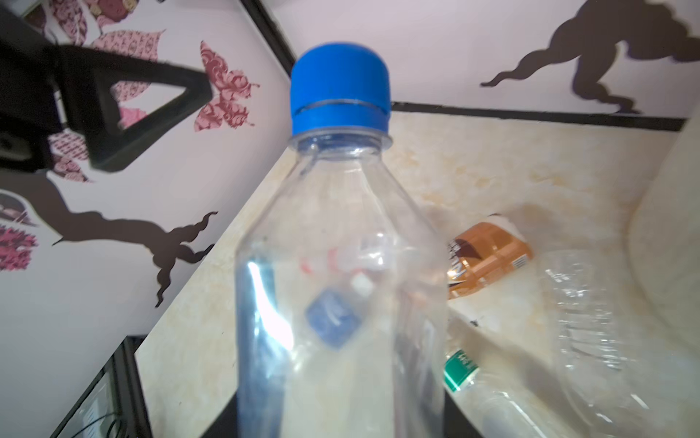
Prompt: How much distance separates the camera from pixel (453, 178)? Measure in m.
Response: The camera is 0.381 meters from pixel (453, 178).

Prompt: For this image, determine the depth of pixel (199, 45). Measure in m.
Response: Roughly 0.520 meters.

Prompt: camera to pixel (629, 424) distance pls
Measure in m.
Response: Roughly 0.196 meters.

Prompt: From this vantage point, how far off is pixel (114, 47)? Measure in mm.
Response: I'd say 434 millimeters.

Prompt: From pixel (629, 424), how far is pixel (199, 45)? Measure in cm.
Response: Looks like 78.5 centimeters.

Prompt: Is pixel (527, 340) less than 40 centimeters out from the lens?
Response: yes

